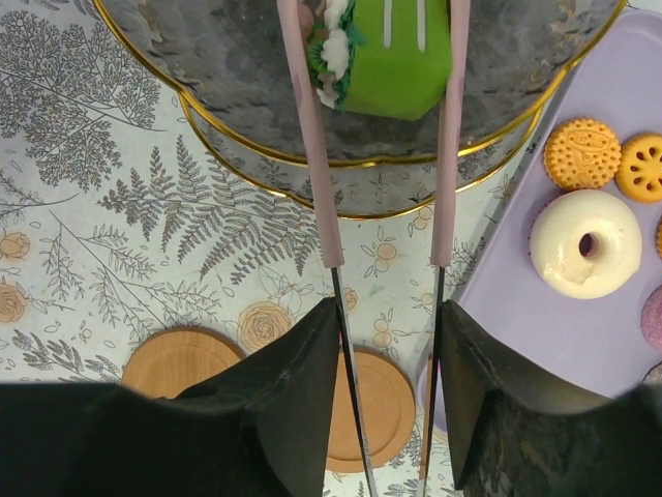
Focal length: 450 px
Query: Which side of the image centre has room free of the white doughnut, left or right?
Result: left
Query: Would pushing the green cake to the right, as seen from the camera, move it toward the white doughnut?
Result: yes
Query: Does the green cake fall short of being as close to the camera as the white doughnut?
Result: no
Query: Moving your eyes downward from the top of the picture, which do you hit first: the white doughnut or the green cake?
Result: the green cake
